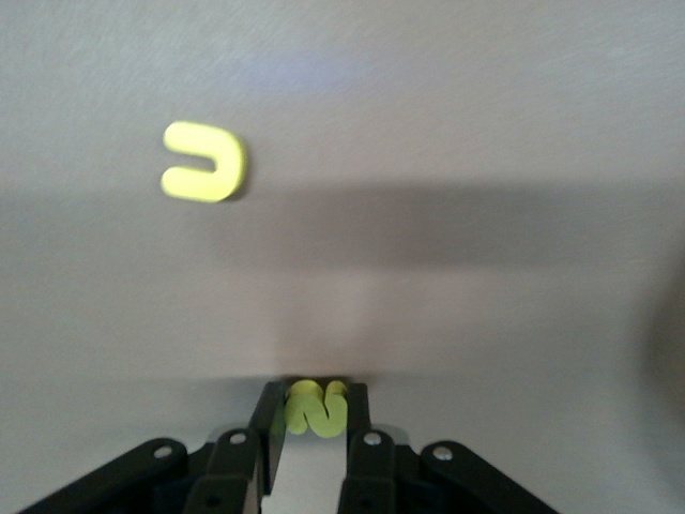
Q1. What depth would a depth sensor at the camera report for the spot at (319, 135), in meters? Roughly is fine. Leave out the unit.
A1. 0.14

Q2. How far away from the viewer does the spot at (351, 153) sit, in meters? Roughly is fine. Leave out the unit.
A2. 0.14

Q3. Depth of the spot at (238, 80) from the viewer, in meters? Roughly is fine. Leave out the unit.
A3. 0.13

